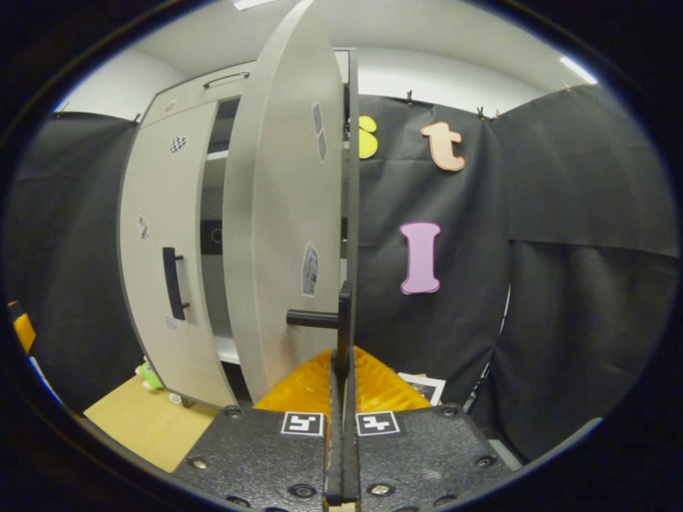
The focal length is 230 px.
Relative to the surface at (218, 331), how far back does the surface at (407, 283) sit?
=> ~25.1 cm
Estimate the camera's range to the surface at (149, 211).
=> ~30.7 cm
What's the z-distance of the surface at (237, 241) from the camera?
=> ~10.6 cm
